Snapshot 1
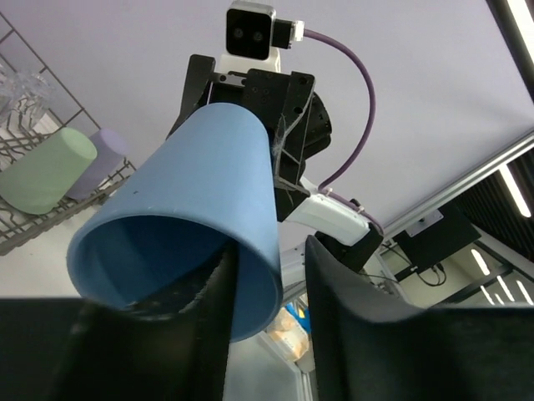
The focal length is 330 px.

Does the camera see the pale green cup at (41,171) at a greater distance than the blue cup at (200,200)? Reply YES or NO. YES
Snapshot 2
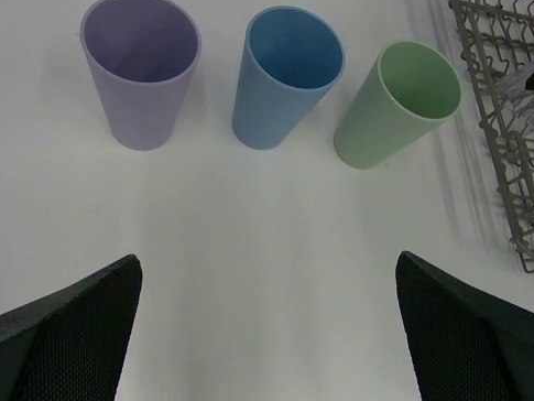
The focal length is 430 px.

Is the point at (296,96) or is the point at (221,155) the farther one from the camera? The point at (221,155)
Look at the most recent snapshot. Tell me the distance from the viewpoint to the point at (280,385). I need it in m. 0.380 metres
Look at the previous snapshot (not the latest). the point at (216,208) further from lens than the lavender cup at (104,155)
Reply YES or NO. NO
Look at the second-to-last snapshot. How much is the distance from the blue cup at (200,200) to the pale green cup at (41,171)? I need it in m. 0.474 metres
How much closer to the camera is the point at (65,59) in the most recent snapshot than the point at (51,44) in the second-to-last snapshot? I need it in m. 0.292 metres
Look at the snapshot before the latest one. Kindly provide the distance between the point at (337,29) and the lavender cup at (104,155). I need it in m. 0.557 metres
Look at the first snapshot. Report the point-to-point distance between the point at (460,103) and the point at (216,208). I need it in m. 0.855 metres
